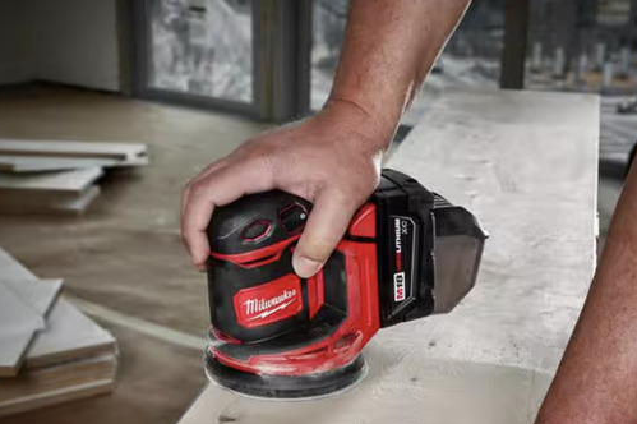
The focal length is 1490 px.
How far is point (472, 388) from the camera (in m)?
1.206
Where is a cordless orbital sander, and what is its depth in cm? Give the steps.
Location: (335, 300)
Endpoints: (209, 339), (478, 224)
Apparent size = √((478 - 209)² + (339 - 224)²) = 293 px
Physical size ≈ 24.1 cm
Distance from the camera = focal length × physical size / apparent size = 1490 × 24.1 / 293 = 122.6 cm
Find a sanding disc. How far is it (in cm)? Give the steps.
Location: (285, 381)
Endpoints: (208, 377), (361, 379)
Apparent size = √((361 - 208)² + (379 - 377)²) = 153 px
Physical size ≈ 12.4 cm
Distance from the camera = focal length × physical size / apparent size = 1490 × 12.4 / 153 = 120.8 cm
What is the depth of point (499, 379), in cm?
122.2
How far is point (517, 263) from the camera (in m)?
1.476
